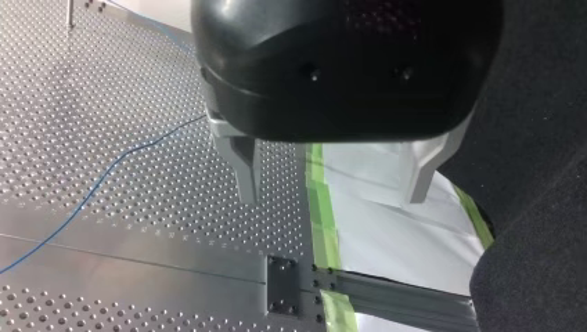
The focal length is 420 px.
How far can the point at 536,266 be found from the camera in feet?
2.150

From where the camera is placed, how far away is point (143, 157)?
726mm

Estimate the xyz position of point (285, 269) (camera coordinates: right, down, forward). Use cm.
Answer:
(-1.9, 13.7, 63.9)

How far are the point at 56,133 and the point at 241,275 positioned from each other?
0.387 meters

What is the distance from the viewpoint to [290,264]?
650mm

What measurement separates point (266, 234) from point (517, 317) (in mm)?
417

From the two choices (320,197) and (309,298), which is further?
(320,197)

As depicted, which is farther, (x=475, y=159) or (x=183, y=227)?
(x=475, y=159)

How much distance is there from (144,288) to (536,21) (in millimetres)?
808

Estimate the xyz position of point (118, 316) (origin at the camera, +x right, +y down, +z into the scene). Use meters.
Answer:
(-0.214, 0.163, 0.502)

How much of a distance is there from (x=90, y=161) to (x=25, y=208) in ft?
0.473

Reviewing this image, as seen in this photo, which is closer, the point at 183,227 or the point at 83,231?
the point at 83,231

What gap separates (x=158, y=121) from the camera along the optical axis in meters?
0.810

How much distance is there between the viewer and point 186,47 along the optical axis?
104.9 centimetres

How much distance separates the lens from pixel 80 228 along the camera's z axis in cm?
55.9

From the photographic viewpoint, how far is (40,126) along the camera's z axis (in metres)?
0.684

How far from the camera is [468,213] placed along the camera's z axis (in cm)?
100.2
